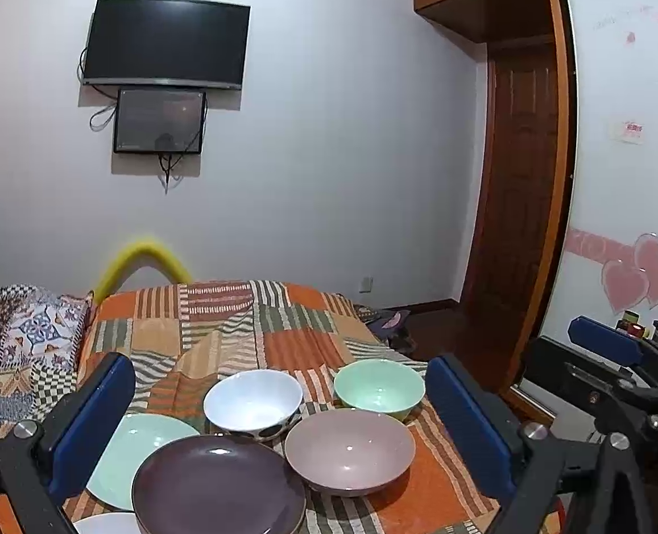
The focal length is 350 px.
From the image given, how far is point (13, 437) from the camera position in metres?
0.048

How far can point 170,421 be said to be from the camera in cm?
44.0

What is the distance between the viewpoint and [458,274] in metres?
2.566

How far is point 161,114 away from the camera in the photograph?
4.098ft

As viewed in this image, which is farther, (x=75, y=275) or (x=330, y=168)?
(x=330, y=168)

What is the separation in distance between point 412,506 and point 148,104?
5.102ft

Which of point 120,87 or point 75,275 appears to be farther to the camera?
point 75,275

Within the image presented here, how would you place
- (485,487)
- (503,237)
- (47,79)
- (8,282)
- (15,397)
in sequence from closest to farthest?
1. (485,487)
2. (15,397)
3. (47,79)
4. (8,282)
5. (503,237)

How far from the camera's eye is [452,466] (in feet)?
1.307

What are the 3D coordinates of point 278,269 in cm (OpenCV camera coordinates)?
(-26.3, 1.3, 183.1)

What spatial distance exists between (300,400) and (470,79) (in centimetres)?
252.5

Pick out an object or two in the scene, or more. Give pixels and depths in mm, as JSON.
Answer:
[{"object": "pink-grey bowl", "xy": [349, 449], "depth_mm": 420}, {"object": "patchwork cloth", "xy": [223, 325], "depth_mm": 792}, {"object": "TV", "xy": [166, 41], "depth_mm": 1153}, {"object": "patterned quilt", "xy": [7, 342], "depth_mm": 525}, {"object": "pale green plate", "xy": [132, 450], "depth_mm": 375}, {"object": "white bowl", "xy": [252, 402], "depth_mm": 507}]

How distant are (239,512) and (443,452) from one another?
283 mm

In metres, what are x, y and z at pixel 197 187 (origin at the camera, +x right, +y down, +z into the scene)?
(-0.601, -0.369, 1.495)

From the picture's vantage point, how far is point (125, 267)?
1.424m

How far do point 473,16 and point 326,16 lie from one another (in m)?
0.963

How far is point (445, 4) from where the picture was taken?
1.555 m

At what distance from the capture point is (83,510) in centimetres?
25.4
